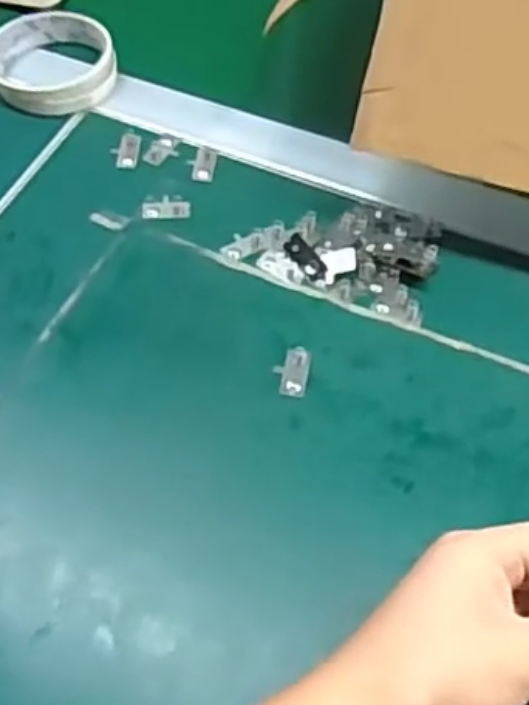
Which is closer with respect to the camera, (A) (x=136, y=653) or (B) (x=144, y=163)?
(A) (x=136, y=653)

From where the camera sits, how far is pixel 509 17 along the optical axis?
0.470 metres

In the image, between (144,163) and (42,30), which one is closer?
(144,163)

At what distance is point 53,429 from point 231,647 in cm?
14.5

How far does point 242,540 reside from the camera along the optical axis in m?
0.413

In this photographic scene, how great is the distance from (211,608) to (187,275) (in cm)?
19.9

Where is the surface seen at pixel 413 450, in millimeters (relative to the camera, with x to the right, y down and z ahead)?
(73, 49, 439)

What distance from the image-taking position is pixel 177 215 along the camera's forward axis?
537mm

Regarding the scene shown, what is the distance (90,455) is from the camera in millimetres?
439

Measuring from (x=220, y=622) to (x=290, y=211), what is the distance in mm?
255

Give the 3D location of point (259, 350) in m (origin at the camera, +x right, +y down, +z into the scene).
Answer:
(-0.003, -0.001, 0.482)

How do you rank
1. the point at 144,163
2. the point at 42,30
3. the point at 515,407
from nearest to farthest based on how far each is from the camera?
the point at 515,407, the point at 144,163, the point at 42,30

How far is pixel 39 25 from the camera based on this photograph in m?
0.621

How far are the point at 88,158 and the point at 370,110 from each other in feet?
0.601

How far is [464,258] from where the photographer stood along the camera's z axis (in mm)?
516

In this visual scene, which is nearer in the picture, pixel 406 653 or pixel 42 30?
pixel 406 653

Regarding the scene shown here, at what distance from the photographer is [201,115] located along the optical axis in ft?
1.926

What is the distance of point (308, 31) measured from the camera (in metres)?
0.665

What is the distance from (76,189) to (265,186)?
0.116m

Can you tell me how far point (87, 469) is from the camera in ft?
1.420

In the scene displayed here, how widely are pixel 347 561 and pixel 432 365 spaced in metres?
0.120

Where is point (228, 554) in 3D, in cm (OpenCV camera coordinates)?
(-1.7, 9.5, 40.9)

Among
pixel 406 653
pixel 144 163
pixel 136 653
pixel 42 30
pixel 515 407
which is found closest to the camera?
pixel 406 653
